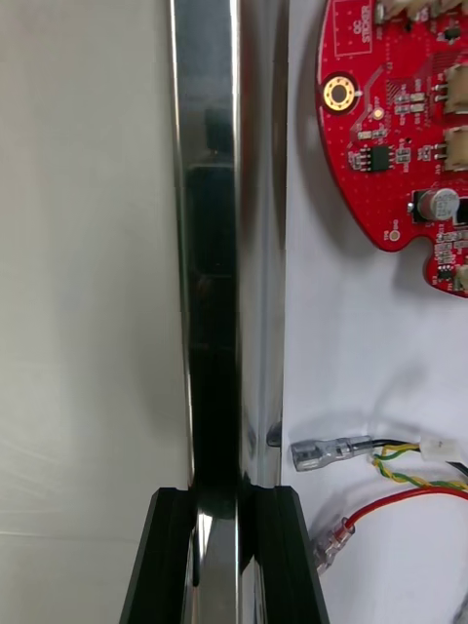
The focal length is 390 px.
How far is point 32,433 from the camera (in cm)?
20.0

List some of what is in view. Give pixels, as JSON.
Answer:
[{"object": "circuit board", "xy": [409, 126]}]

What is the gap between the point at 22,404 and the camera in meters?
0.20

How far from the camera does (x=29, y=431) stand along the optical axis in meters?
0.20
